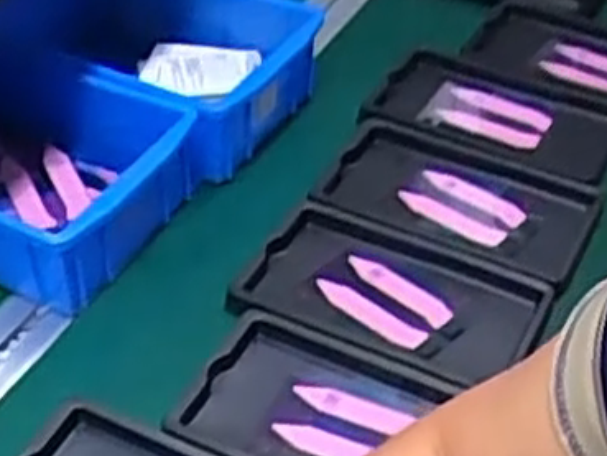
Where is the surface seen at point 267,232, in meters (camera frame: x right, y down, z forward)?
(-0.021, 0.003, 0.663)

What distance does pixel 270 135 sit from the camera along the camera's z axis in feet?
2.36

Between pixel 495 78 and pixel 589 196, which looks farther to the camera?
pixel 495 78

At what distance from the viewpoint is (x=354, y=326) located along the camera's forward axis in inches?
24.26

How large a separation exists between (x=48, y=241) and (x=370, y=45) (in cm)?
32.1

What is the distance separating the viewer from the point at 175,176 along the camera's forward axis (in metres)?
0.65

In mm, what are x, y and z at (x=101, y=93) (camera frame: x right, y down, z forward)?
(-122, -81, 684)

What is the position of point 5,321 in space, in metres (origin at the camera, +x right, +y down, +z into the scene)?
(-0.162, 0.051, 0.621)

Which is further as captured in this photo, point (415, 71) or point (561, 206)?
point (415, 71)

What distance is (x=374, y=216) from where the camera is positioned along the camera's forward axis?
67.2cm

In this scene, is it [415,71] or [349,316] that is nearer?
[349,316]

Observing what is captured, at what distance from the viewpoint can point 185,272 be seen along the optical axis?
2.088ft

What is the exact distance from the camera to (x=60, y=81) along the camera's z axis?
0.67 meters

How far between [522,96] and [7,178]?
342 millimetres

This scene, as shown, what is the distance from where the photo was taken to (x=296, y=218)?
0.66m

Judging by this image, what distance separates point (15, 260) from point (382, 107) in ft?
0.86

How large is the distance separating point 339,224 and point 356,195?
0.093 feet

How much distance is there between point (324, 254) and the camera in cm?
65.2

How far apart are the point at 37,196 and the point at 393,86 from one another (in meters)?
0.25

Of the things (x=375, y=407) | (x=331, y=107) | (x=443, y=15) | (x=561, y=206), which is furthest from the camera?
(x=443, y=15)

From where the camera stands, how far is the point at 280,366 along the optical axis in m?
0.59

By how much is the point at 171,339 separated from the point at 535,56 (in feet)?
1.17

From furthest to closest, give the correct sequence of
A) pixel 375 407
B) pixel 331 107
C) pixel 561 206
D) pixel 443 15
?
pixel 443 15 > pixel 331 107 > pixel 561 206 > pixel 375 407
